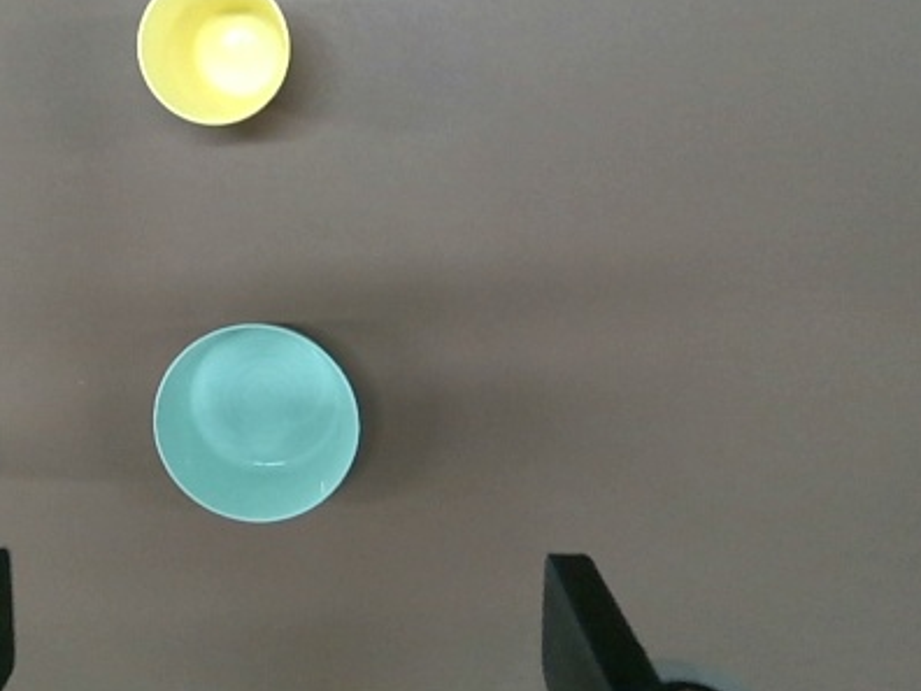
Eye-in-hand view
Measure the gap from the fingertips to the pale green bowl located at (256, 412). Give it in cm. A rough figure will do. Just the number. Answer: 41
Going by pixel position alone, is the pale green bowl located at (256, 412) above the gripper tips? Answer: yes
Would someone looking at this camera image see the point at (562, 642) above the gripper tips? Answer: no
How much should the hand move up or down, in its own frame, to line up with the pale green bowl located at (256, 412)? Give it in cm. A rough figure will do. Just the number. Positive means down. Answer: 9
